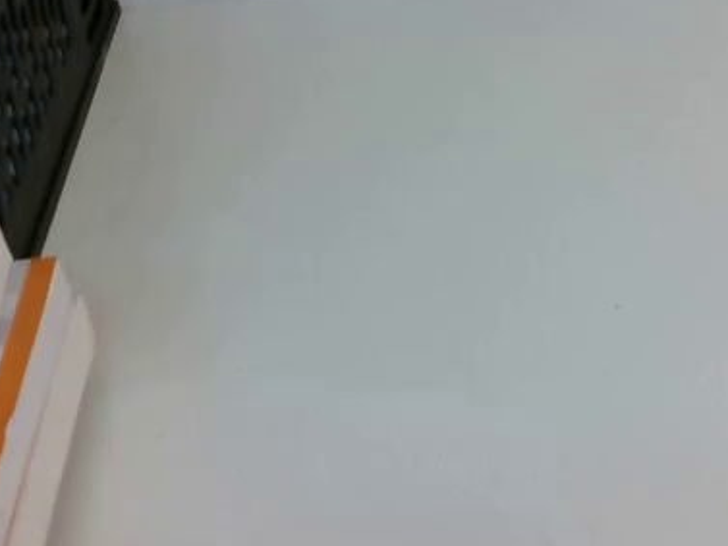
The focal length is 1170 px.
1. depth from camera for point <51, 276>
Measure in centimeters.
35.3 centimeters
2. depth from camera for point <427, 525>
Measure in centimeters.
32.0 centimeters
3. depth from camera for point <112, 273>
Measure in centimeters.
42.6 centimeters
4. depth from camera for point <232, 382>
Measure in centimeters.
37.3 centimeters
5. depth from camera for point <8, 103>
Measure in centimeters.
43.0 centimeters
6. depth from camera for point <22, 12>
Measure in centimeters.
45.7 centimeters
